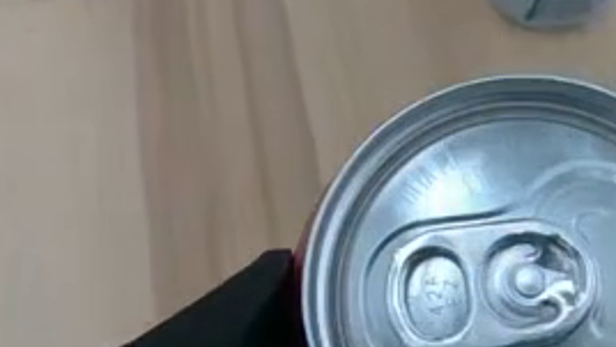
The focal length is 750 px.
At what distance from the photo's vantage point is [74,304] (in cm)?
32.2

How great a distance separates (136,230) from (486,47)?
0.547 ft

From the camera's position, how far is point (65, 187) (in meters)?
0.35

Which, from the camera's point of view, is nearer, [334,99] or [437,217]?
[437,217]

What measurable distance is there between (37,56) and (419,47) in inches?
7.25

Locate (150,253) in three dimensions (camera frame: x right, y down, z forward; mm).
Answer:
(-63, 33, 329)

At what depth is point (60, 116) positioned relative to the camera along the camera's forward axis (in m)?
0.36

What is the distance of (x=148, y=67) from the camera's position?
372mm

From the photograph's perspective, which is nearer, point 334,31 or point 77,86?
point 334,31

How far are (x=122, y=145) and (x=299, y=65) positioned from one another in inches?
3.67

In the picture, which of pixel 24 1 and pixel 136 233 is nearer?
pixel 136 233

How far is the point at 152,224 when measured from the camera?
0.34m

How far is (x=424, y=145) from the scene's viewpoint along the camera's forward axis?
0.301ft

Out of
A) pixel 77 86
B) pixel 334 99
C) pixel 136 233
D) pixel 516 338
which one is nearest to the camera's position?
pixel 516 338

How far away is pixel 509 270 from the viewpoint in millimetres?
85

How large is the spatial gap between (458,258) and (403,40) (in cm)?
23.9

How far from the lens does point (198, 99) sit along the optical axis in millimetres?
361

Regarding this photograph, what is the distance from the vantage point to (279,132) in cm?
35.0

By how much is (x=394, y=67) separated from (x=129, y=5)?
0.496ft

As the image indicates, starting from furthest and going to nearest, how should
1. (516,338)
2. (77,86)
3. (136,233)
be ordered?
(77,86), (136,233), (516,338)

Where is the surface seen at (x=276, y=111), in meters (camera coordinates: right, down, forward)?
(-0.012, -0.029, 0.355)

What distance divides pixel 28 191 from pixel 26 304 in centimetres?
5.0

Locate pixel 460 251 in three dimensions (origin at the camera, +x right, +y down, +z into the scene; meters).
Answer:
(0.018, 0.009, 0.085)
